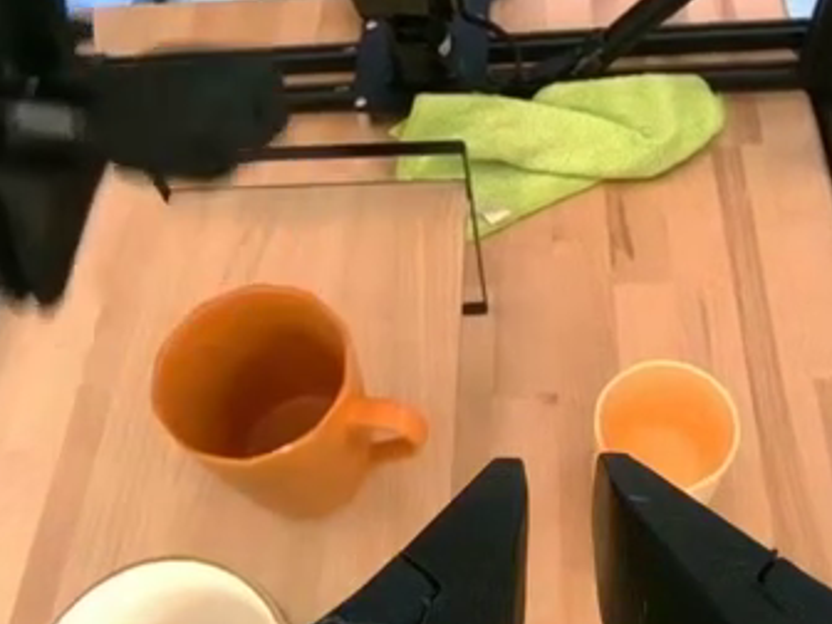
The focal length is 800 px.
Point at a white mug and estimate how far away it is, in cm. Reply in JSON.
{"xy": [162, 607], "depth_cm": 28.4}
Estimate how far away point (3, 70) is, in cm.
21.6
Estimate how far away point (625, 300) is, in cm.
63.4
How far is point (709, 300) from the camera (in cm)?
62.9
